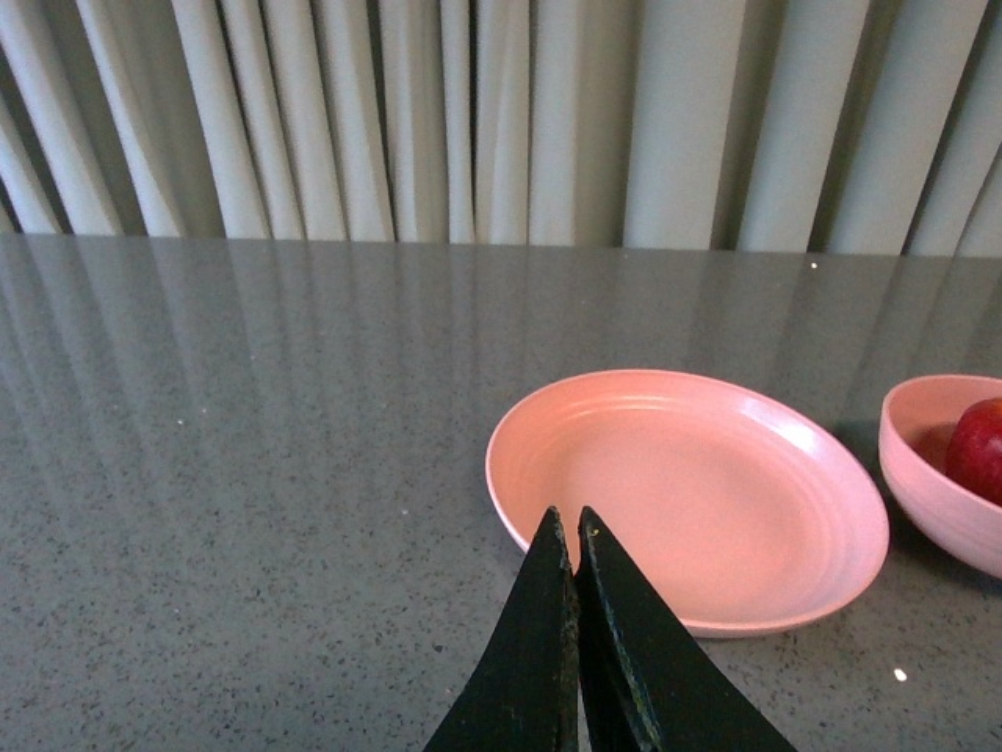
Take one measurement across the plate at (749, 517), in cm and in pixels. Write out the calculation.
True size ≈ 19.3 cm
Edge pixels: (513, 407), (869, 584)
Apparent size = sqrt((869 - 513)^2 + (584 - 407)^2) = 398 px
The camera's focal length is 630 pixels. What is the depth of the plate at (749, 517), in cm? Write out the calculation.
Distance from the camera = focal length * true size / apparent size = 630 * 19.3 / 398 = 30.6 cm
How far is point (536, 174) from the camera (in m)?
0.657
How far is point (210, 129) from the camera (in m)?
0.629
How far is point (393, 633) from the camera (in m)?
0.263
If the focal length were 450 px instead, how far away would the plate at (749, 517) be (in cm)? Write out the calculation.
Distance from the camera = focal length * true size / apparent size = 450 * 19.3 / 398 = 21.8 cm
